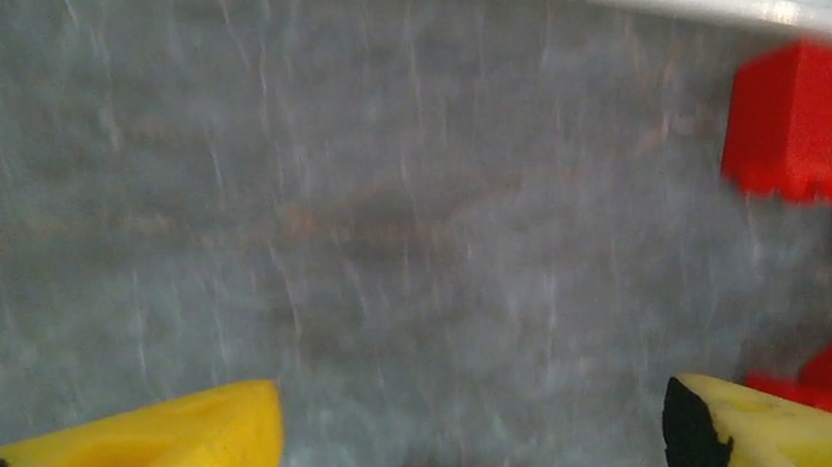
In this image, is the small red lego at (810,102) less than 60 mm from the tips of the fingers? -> no
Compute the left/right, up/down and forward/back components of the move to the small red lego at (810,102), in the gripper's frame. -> 98 mm right, 25 mm up, 91 mm forward
